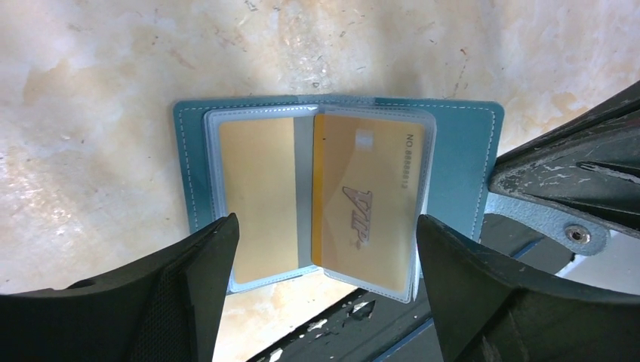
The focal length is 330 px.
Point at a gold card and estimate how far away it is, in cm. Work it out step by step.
Location: (256, 141)
Opposite edges: (226, 203), (295, 198)
Size in the image = sqrt((295 - 226)^2 + (203 - 198)^2) = 69 px
True size ≈ 3.5 cm
Depth = focal length * true size / size in the image = 330 * 3.5 / 69 = 16.7 cm
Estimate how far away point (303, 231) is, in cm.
17.8
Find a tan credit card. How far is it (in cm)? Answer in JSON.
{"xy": [367, 150], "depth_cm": 15.0}
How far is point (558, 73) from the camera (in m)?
0.238
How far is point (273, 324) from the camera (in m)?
0.201
